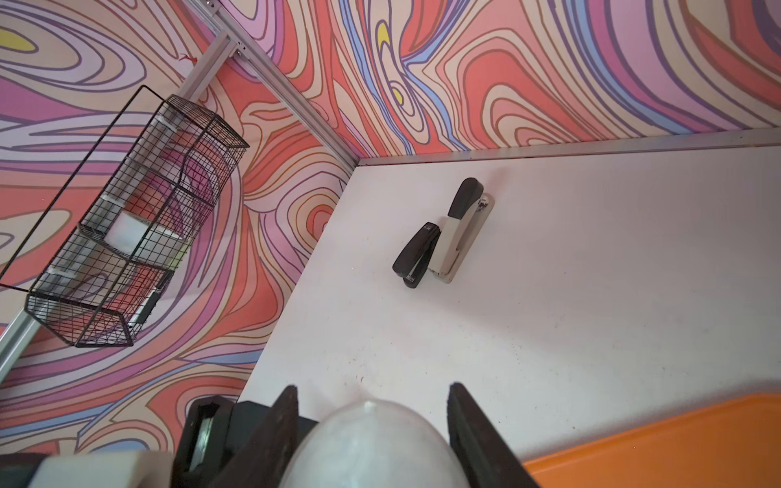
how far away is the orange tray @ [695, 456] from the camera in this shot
That's 22.2 cm.
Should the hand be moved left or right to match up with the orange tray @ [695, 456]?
Right, no doubt.
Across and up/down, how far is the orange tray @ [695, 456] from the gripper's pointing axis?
Shift 25.8 cm to the right and 15.5 cm down.
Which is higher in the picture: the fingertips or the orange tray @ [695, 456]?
In the picture, the fingertips appear higher than the orange tray @ [695, 456].
